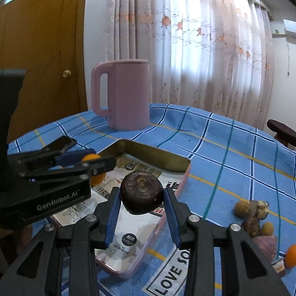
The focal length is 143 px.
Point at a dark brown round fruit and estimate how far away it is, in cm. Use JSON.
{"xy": [142, 195], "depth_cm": 11.1}
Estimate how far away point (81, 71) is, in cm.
85.9
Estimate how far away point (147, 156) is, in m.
0.28
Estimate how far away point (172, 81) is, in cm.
103.3
